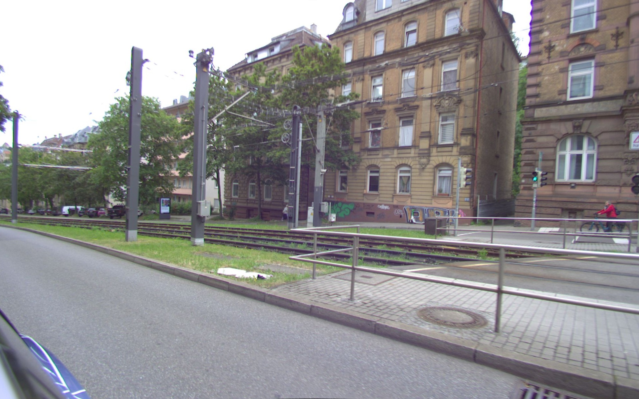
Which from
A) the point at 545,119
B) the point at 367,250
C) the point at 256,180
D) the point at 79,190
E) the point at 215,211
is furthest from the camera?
the point at 79,190

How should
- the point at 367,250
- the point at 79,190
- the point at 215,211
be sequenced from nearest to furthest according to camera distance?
the point at 367,250
the point at 215,211
the point at 79,190

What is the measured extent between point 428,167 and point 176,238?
17.3 meters

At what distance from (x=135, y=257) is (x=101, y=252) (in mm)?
2315

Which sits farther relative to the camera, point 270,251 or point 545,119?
point 545,119

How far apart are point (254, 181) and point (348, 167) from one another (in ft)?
46.7

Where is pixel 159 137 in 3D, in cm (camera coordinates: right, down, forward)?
(-1814, -699, 3888)

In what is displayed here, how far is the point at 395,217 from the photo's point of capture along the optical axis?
2523 cm

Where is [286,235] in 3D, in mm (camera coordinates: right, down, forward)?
(-1444, 1855, 16900)

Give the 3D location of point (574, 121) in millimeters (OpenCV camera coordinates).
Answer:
(14392, -4161, 18374)

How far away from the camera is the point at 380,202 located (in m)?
26.1

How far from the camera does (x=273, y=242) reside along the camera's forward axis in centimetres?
1278

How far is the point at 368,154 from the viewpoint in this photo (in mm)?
26857

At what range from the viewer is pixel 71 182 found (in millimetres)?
56680

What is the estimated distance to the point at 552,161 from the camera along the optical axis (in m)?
19.1

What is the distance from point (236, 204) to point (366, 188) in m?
12.8

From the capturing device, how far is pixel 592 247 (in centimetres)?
1064

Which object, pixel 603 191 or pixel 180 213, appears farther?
pixel 180 213

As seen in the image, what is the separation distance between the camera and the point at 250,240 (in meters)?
13.5

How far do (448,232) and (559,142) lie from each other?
33.6ft

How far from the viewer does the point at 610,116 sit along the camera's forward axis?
17.5 metres

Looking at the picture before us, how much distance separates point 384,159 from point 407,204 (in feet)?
12.9
